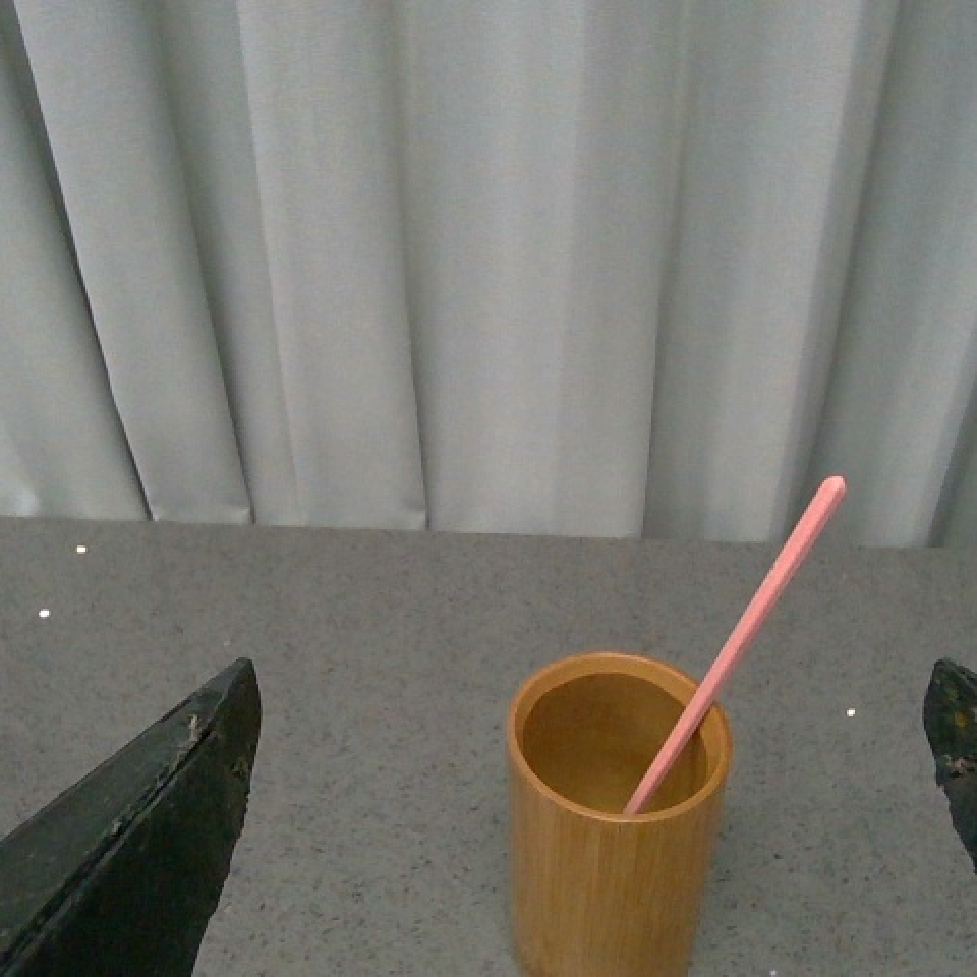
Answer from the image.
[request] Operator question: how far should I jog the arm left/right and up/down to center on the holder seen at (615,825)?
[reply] Right by 2.7 centimetres, down by 15.8 centimetres.
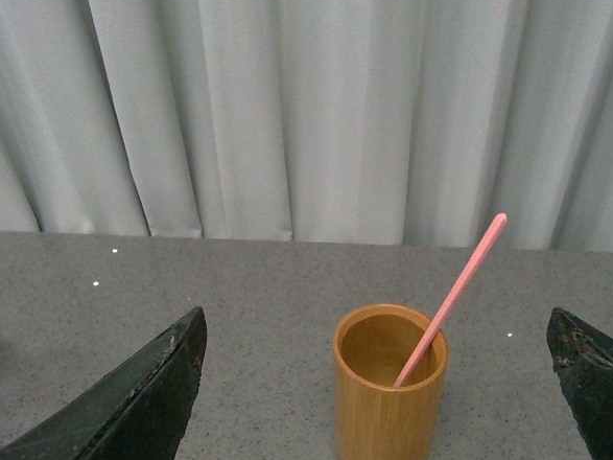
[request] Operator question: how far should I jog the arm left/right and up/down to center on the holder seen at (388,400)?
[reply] Right by 2.7 centimetres, down by 16.6 centimetres.
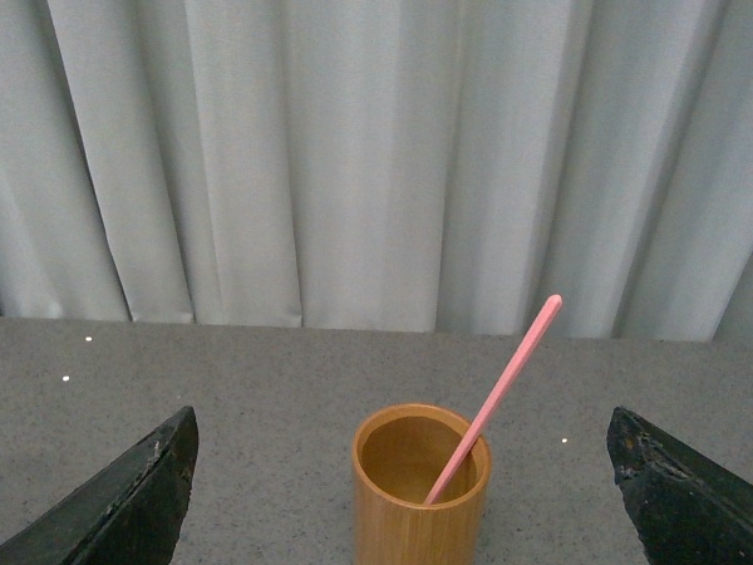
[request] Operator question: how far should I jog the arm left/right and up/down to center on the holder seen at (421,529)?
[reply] Right by 3.0 centimetres, down by 17.2 centimetres.
